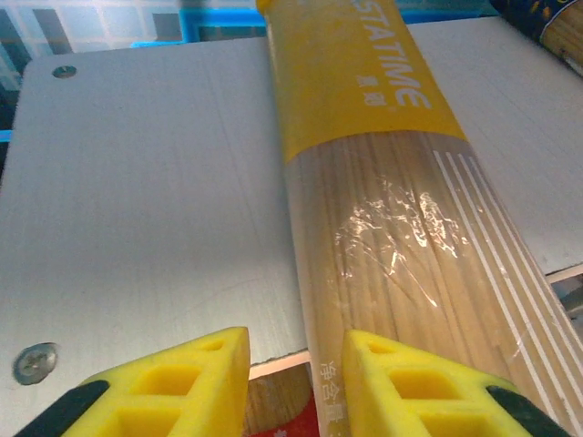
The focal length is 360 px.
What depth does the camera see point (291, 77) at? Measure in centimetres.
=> Roughly 17.3 cm.
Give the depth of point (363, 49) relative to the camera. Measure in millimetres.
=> Roughly 175 mm.
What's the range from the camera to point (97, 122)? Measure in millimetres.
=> Roughly 171 mm.
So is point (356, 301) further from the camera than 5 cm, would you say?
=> Yep.
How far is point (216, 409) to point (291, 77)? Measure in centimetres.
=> Roughly 15.2 cm.
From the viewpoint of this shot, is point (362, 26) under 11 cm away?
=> Nope.
